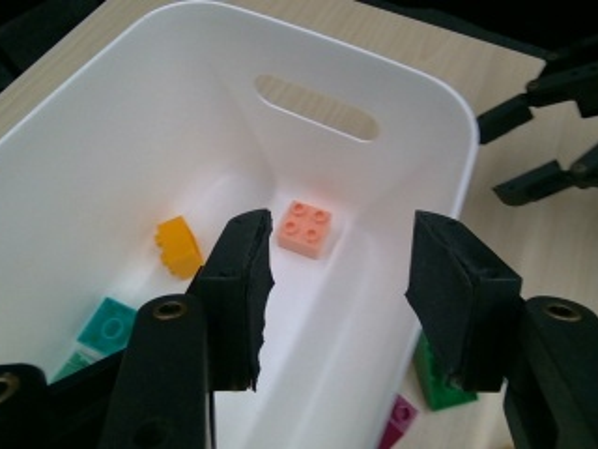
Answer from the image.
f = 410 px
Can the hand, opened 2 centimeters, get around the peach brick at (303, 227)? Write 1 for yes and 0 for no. 0
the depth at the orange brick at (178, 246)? That's 27.0 centimeters.
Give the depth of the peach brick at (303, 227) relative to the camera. Its depth is about 29.5 centimeters.
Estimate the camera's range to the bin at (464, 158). 17.9 centimeters from the camera.
